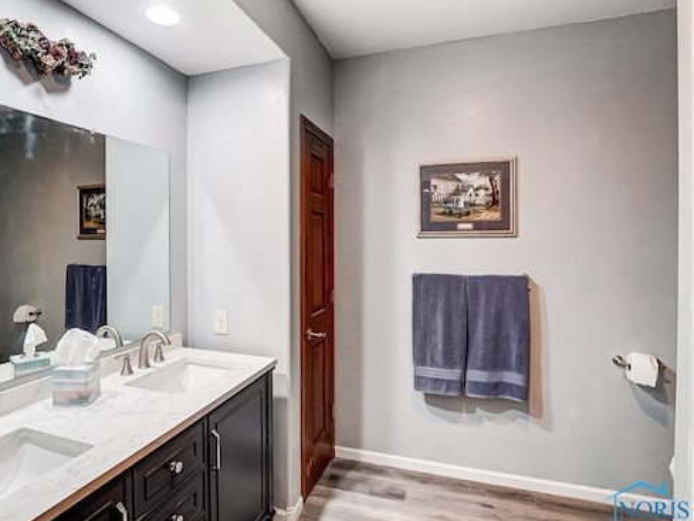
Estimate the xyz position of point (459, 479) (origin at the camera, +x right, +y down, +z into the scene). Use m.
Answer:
(0.65, 1.30, 2.53)

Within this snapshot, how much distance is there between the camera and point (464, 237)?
2.47 m

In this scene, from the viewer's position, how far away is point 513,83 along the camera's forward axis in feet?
7.80

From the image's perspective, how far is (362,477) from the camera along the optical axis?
2500mm

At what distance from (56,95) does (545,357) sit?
8.82ft

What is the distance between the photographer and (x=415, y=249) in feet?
8.37

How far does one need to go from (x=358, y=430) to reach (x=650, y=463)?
1.56m

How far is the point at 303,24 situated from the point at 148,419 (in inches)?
79.5

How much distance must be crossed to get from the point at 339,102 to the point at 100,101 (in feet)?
4.86

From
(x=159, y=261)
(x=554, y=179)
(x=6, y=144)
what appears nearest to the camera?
(x=6, y=144)

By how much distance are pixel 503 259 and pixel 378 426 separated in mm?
1307

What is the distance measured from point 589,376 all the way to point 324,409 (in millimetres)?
1502

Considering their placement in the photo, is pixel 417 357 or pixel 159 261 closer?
pixel 159 261

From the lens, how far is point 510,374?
237 centimetres

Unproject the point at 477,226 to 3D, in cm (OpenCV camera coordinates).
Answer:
(75, -20, 244)

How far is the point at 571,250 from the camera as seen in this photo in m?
2.36

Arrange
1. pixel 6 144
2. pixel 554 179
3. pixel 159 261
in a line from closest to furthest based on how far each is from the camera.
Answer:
pixel 6 144
pixel 159 261
pixel 554 179

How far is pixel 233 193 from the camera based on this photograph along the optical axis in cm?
204

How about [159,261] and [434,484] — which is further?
[434,484]

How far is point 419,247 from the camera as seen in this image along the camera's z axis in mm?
2545

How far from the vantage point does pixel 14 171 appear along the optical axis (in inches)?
51.9

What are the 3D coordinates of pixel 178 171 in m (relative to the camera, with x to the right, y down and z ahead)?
(-0.90, -0.48, 2.06)

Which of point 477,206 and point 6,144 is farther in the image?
point 477,206
